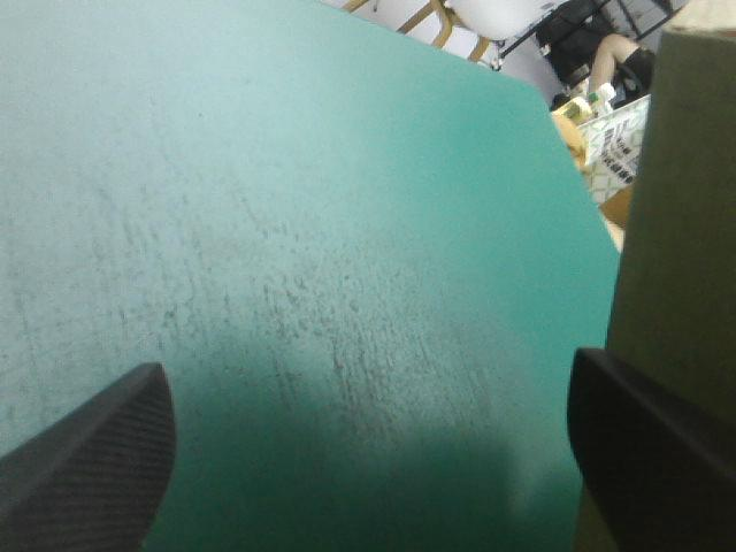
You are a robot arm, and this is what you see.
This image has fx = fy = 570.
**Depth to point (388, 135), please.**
0.601 meters.

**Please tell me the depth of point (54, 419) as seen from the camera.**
0.276 meters.

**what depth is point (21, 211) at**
0.311 meters.

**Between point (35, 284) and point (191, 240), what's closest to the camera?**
Point (35, 284).

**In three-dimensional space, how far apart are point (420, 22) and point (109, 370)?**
2.248 meters.

